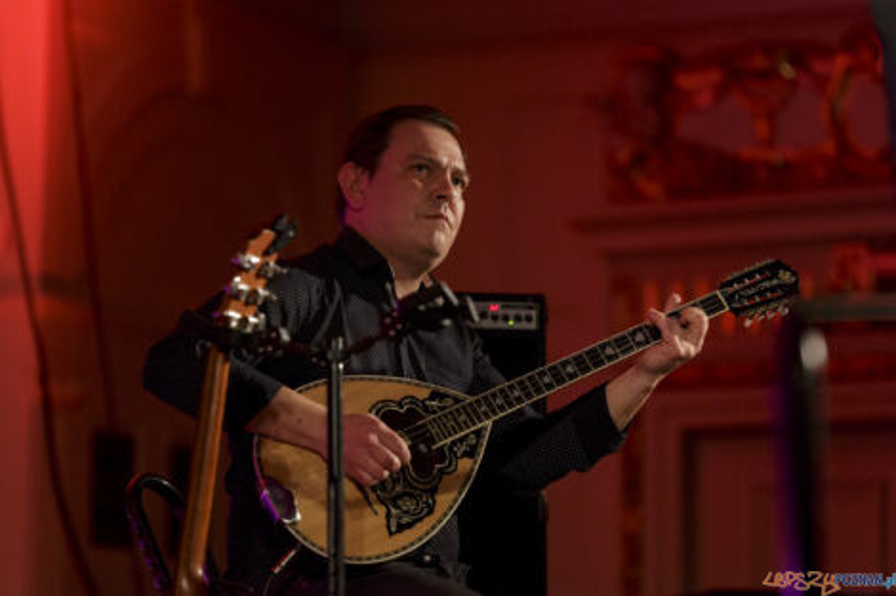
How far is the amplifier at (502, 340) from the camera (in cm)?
556.9
